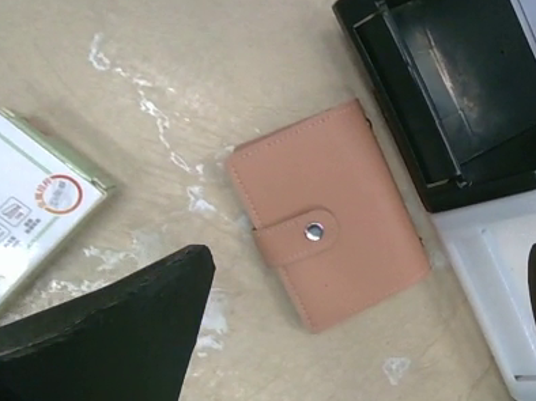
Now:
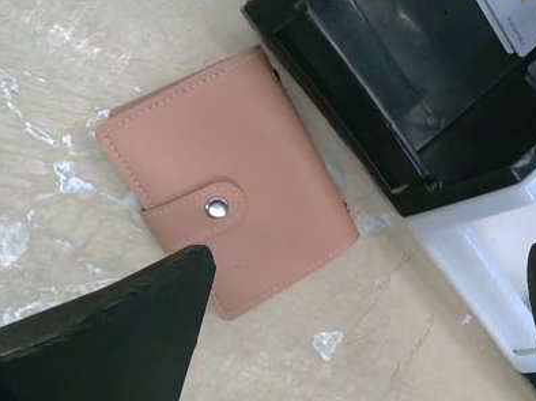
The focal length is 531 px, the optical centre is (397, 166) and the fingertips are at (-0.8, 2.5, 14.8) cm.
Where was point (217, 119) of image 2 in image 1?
[320, 157]
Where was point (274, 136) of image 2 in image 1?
[364, 174]
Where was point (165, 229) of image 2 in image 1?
[270, 247]
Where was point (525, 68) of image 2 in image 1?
out of view
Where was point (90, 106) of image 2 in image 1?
[220, 142]
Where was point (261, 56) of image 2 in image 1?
[358, 107]
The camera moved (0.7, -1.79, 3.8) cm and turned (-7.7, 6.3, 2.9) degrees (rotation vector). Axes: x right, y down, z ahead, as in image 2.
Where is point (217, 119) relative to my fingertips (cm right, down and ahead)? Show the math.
In image 1: (320, 157)
Lens distortion: small
With the camera's turn undone = (320, 157) rotated by (7.7, -6.3, -2.9) degrees = (256, 90)
Shift in x = 256 - 217 = 39 px
Pixels from centre = 256 - 397 = -141 px
Depth = (focal length * move right - pixels from centre * move ahead) / shift = (531 * 0.7 - (-141) * 3.8) / 39 = (371.7 - (-535.8)) / 39 = 907.5 / 39 = 23.3 cm
Right of the camera = (x - centre x) * depth / focal length = (217 - 397) * 23.3 / 531 = -7.9 cm
Down from the camera = (y - centre y) * depth / focal length = (119 - 166) * 23.3 / 531 = -2.1 cm
Offset = (right, down, depth) - fingertips = (-7.9, -2.1, 23.3) - (-0.8, 2.5, 14.8) = (-7.1, -4.6, 8.5) cm
Between the fingers? no
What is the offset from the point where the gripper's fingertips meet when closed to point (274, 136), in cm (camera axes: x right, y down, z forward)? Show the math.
In image 1: (364, 174)
Lens distortion: small
With the camera's turn undone = (364, 174) rotated by (7.7, -6.3, -2.9) degrees = (303, 105)
Shift in y = 105 - 136 = -31 px
Pixels from centre = 105 - 166 = -61 px
Depth = (focal length * move down - pixels from centre * move ahead) / shift = (531 * (-1.79) - (-61) * 3.8) / (-31) = (-950.49 - (-231.8)) / (-31) = -718.69 / (-31) = 23.2 cm
Right of the camera = (x - centre x) * depth / focal length = (274 - 397) * 23.2 / 531 = -5.4 cm
Down from the camera = (y - centre y) * depth / focal length = (136 - 166) * 23.2 / 531 = -1.3 cm
Offset = (right, down, depth) - fingertips = (-5.4, -1.3, 23.2) - (-0.8, 2.5, 14.8) = (-4.6, -3.8, 8.4) cm
Between the fingers? no
